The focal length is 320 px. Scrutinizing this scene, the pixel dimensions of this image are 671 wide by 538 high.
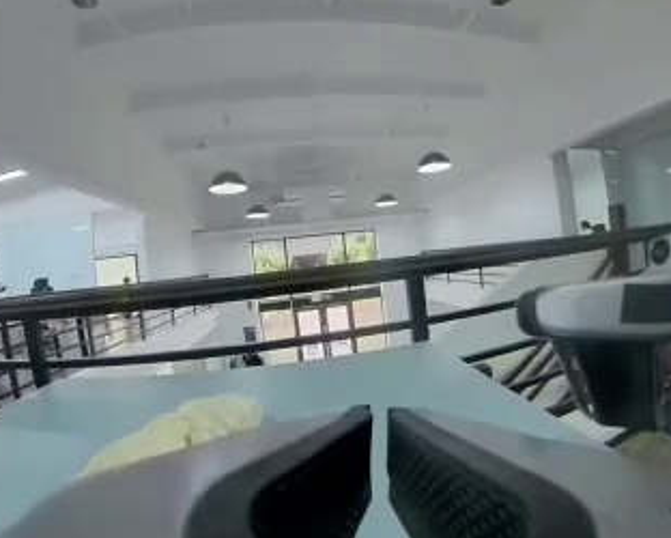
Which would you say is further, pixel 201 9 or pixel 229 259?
pixel 229 259

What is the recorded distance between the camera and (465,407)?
543 millimetres

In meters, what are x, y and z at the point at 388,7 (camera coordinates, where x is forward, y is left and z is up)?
(2.963, -0.515, 2.932)

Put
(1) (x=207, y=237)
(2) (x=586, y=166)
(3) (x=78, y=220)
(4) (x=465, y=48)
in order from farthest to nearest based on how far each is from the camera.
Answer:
(1) (x=207, y=237), (3) (x=78, y=220), (2) (x=586, y=166), (4) (x=465, y=48)

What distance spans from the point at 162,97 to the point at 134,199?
1581 millimetres

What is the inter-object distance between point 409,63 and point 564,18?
7.088ft

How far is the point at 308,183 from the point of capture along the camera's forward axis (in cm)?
659.0

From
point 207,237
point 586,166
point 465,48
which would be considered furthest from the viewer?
point 207,237

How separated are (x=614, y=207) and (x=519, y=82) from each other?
2511mm

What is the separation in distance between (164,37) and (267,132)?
2.480m

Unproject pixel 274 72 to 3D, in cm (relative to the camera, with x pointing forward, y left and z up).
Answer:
(403.9, 90.4, 269.6)

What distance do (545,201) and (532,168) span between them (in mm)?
561

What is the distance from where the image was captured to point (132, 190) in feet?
14.984

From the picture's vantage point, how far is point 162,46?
3179 millimetres

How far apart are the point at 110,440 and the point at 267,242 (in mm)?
6387

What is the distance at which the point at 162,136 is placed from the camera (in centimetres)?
506.7

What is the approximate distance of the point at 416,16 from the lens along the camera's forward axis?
3.054 metres

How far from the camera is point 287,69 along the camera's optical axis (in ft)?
13.191

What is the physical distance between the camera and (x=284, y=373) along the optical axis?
35.55 inches

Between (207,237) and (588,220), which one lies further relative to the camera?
(207,237)

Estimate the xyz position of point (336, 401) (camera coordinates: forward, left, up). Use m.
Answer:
(0.671, 0.002, -0.283)

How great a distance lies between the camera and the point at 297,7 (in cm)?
292.5

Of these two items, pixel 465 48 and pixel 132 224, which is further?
pixel 132 224
